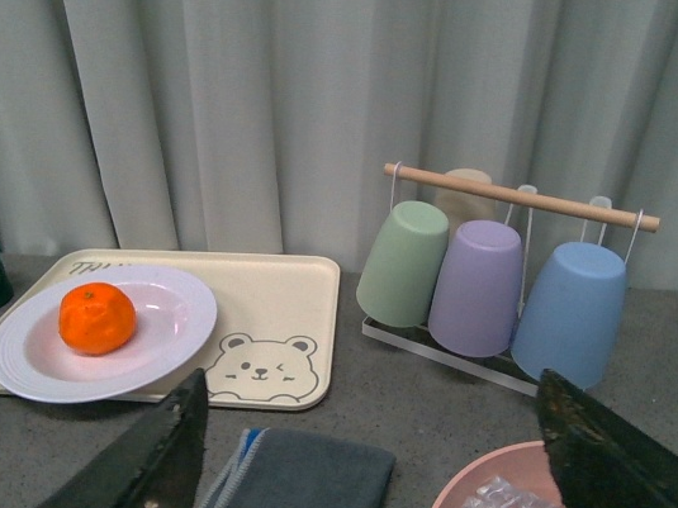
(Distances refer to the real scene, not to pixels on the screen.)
1. Distance of pixel column 531, row 139 relative to pixel column 339, row 337?
338mm.
2. Distance of pixel column 559, row 22 relative to pixel column 279, row 194?
378mm.
3. Distance of pixel column 167, row 122 relative to pixel column 285, row 204?
179mm.
4. how about pixel column 203, row 167, is it farther than 400mm from the camera
Reply YES or NO.
YES.
